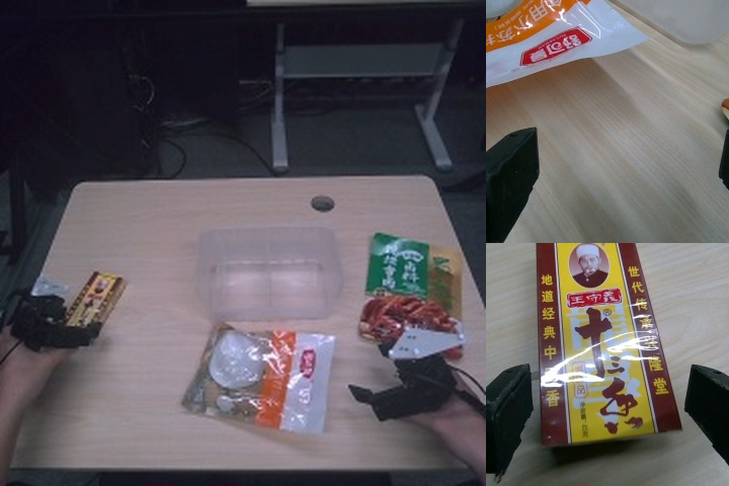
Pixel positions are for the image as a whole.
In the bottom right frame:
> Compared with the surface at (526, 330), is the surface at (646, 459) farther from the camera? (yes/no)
No.
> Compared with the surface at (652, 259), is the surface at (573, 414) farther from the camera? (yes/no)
No.
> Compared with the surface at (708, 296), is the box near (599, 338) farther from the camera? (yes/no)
No.
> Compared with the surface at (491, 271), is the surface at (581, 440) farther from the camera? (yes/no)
No.
